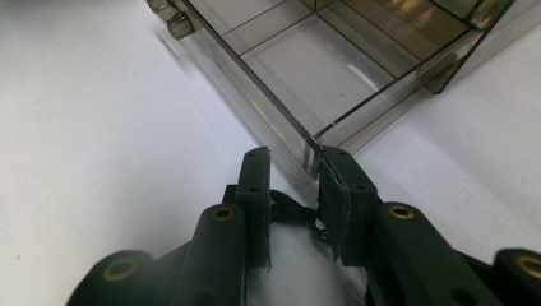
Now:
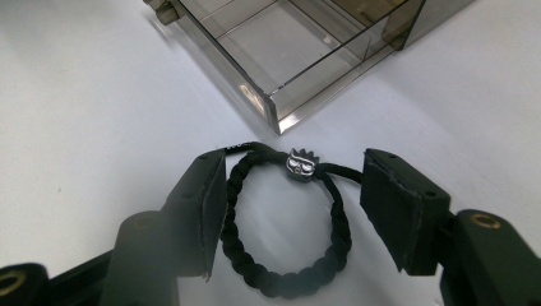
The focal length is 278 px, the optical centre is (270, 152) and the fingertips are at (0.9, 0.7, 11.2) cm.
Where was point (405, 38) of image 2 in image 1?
[446, 81]
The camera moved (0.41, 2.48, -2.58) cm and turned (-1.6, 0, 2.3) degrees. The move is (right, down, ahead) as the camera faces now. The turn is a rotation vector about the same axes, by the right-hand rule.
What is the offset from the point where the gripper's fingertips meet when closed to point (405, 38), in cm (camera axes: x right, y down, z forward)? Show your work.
In image 1: (446, 81)
Lens distortion: small
Without the rotation = (446, 81) rotated by (1.6, 0, -2.3) degrees = (444, 66)
Shift in x = 444 - 405 = 39 px
Pixels from centre = 444 - 270 = 174 px
Depth = (focal length * move right - pixels from centre * move ahead) / shift = (278 * 0.41 - 174 * (-2.58)) / 39 = (113.98 - (-448.92)) / 39 = 562.9 / 39 = 14.4 cm
Right of the camera = (x - centre x) * depth / focal length = (405 - 270) * 14.4 / 278 = 7.0 cm
Down from the camera = (y - centre y) * depth / focal length = (38 - 152) * 14.4 / 278 = -5.9 cm
Offset = (right, down, depth) - fingertips = (7.0, -5.9, 14.4) - (0.9, 0.7, 11.2) = (6.1, -6.6, 3.2) cm
If I closed now, would that point be between the fingertips? no
